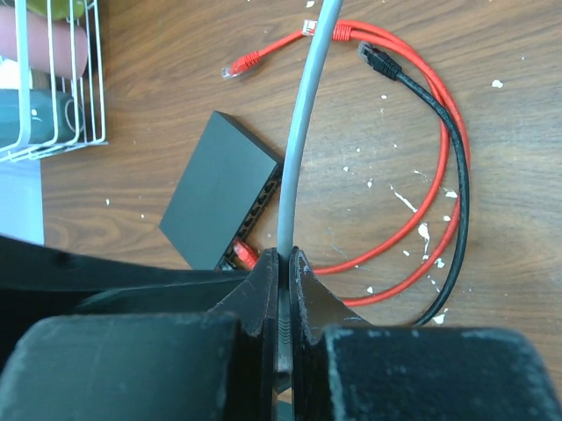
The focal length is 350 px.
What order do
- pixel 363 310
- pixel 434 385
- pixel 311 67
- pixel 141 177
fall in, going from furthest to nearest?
pixel 141 177
pixel 363 310
pixel 311 67
pixel 434 385

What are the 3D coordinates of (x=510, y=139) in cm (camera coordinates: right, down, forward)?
(15.6, -5.4, 24.0)

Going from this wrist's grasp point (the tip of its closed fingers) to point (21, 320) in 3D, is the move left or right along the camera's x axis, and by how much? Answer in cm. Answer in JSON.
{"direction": "left", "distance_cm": 9.2}

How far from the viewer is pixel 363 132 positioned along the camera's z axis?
29.8 centimetres

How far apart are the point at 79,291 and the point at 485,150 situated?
10.31 inches

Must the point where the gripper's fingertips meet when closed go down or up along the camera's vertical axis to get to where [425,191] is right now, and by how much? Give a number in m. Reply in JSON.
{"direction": "up", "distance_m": 0.037}

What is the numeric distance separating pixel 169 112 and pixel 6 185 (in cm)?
42.5

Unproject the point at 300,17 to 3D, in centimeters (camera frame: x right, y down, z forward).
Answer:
(1.2, -18.9, 32.6)

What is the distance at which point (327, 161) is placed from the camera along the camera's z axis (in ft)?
1.039

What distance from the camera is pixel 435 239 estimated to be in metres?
0.269

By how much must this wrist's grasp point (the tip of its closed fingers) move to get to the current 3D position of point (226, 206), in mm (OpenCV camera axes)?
(-61, -28, 204)

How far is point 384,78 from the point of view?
0.286 metres

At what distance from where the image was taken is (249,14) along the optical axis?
0.359m

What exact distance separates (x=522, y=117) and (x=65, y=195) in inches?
25.63

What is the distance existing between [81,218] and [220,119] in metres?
0.358

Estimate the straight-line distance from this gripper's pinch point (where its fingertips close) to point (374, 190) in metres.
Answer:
0.168

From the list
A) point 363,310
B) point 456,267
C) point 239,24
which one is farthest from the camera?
point 239,24

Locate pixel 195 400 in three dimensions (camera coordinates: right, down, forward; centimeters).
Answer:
(-0.8, 1.6, 3.0)

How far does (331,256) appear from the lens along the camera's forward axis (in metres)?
0.319

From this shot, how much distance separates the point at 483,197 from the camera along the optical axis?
250 millimetres

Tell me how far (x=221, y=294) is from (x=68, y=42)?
496 millimetres

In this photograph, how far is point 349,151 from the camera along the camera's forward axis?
0.305 meters

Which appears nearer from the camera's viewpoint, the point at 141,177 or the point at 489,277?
the point at 489,277

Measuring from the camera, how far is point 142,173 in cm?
46.8

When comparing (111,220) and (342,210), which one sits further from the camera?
(111,220)

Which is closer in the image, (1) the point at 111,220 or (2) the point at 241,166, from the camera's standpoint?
(2) the point at 241,166

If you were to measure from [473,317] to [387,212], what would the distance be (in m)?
0.102
